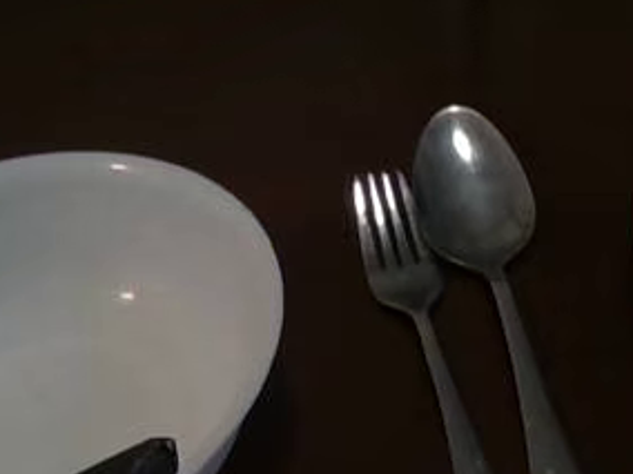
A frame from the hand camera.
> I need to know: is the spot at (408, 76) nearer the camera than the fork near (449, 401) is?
No.
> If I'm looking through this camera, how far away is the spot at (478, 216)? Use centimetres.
I'd say 31.6 centimetres.
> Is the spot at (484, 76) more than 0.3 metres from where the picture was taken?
Yes.
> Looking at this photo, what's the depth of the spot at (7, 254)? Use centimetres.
30.1 centimetres.
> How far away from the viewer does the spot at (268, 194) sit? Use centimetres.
36.0 centimetres.
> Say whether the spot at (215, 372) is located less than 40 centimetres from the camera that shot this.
Yes.
